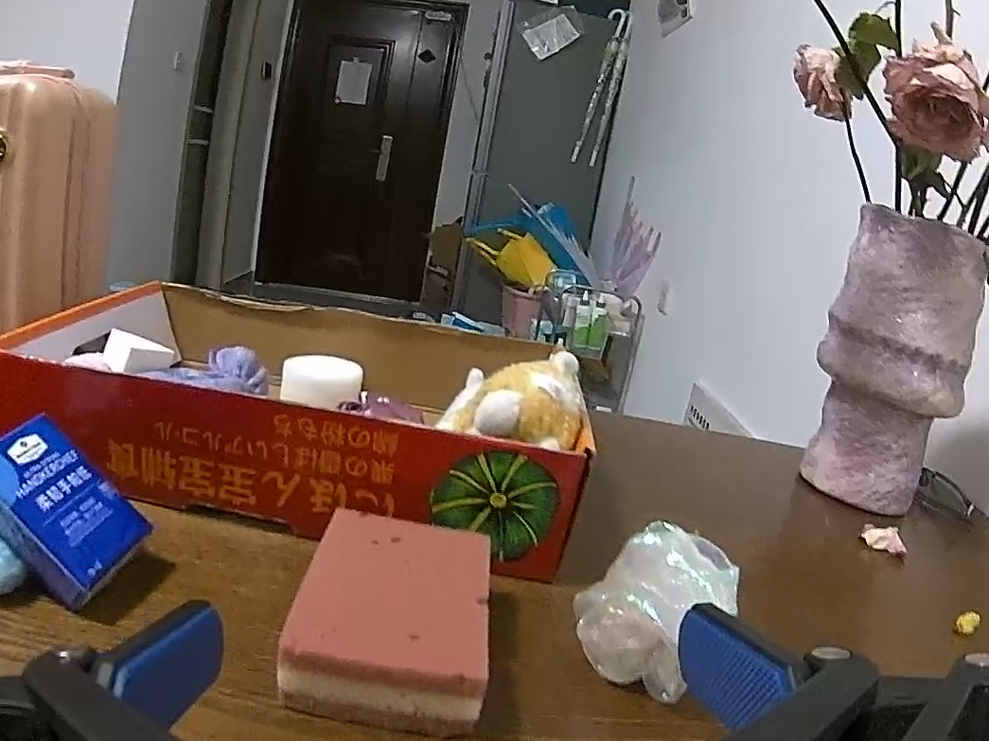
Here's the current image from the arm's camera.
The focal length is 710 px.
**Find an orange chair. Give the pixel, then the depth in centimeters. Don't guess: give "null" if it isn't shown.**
null

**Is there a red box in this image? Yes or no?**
Yes

